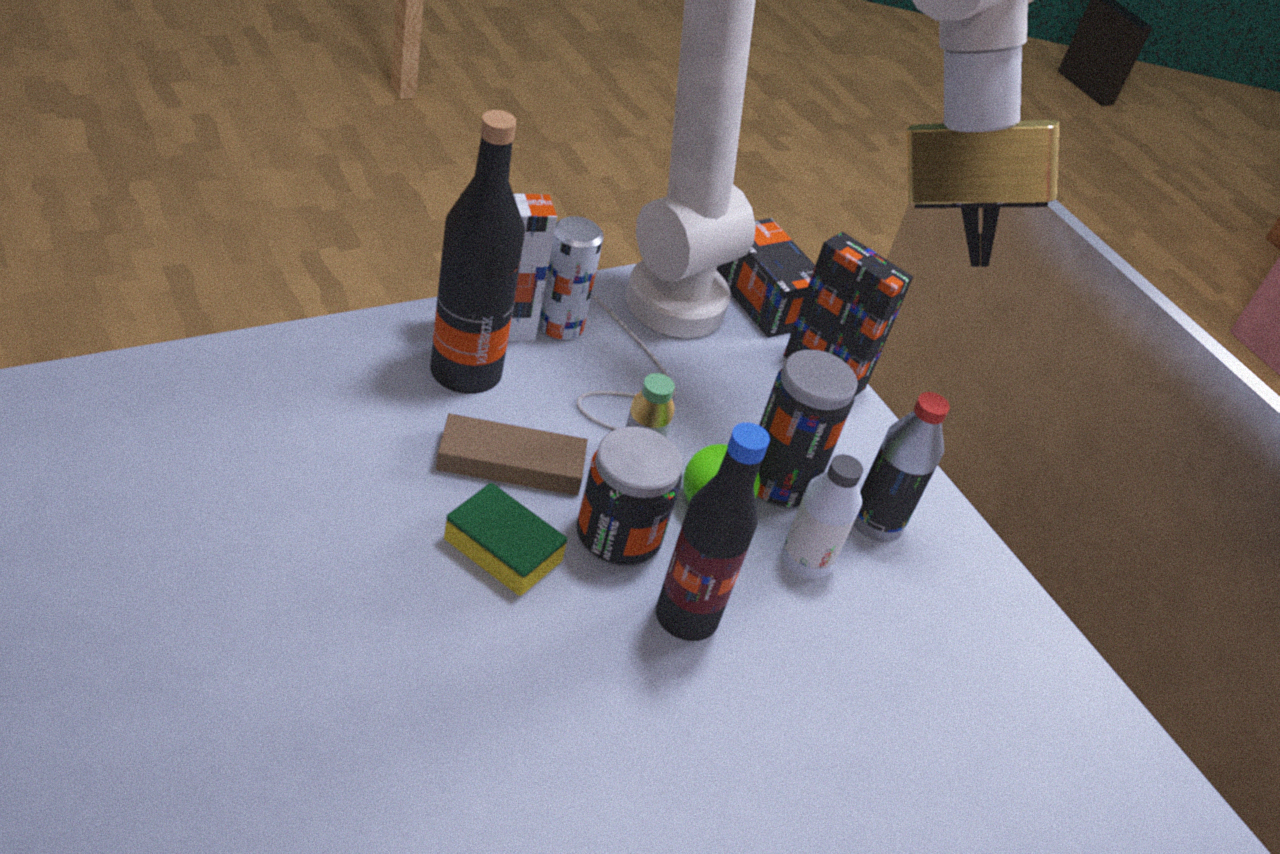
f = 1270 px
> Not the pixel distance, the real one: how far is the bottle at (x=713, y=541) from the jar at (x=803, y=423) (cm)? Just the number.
20
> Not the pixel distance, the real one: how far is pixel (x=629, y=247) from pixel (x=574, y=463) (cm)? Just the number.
166
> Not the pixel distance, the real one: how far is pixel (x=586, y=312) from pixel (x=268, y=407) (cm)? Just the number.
35
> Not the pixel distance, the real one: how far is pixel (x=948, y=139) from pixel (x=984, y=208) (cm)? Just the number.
7
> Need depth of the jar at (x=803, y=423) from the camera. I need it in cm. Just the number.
119
